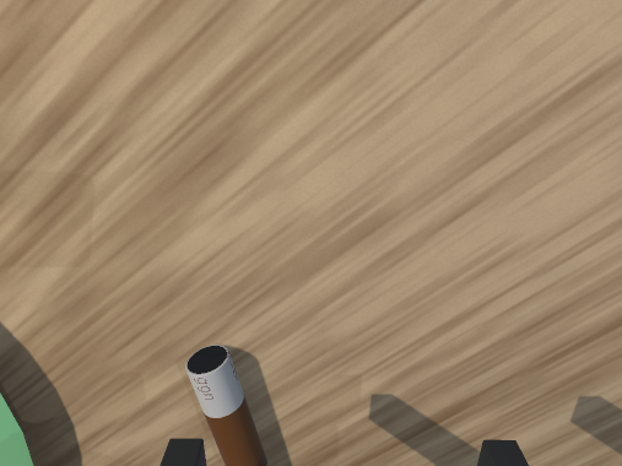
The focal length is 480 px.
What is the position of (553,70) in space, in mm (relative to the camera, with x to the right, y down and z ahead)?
(77, -52, 152)

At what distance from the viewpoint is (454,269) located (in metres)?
0.184

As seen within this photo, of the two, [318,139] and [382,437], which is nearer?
[318,139]

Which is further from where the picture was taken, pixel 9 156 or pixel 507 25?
pixel 9 156

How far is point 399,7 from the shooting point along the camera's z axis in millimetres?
145

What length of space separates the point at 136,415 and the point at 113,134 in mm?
132

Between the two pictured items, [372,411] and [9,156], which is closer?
[9,156]

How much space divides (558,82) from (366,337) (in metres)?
0.118

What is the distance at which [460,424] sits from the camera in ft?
0.722

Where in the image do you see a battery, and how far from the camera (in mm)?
(225, 407), 195 mm

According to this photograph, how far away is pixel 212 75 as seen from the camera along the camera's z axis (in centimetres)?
15.5

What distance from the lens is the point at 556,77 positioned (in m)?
0.153

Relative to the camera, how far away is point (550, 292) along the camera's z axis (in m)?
0.188

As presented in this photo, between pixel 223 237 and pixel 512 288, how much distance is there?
11.4 cm

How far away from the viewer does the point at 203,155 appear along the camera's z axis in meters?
0.167

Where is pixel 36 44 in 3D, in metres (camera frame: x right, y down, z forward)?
(-0.088, -0.060, 0.152)

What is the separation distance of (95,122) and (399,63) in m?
0.103

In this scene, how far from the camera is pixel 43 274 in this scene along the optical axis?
0.622 feet
